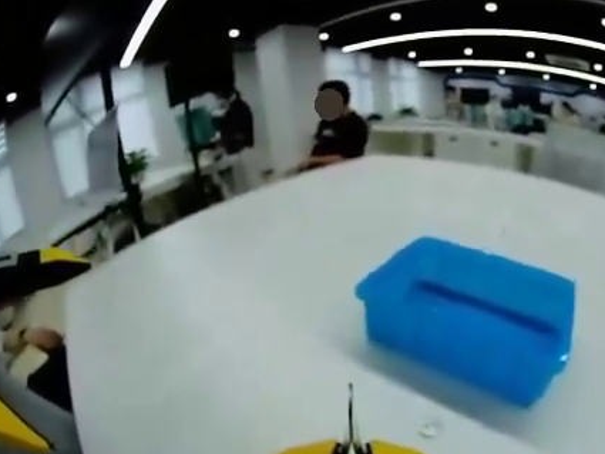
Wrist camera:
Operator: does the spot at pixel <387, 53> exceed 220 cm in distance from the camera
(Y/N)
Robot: Y
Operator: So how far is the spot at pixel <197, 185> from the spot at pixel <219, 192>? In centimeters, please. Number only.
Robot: 39
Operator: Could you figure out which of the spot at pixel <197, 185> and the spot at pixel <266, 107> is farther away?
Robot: spot at pixel <266, 107>
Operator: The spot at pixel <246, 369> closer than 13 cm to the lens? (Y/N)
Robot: N
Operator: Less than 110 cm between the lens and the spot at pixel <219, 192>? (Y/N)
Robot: N
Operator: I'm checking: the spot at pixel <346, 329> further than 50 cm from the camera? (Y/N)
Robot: N
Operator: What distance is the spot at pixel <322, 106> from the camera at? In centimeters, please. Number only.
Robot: 202
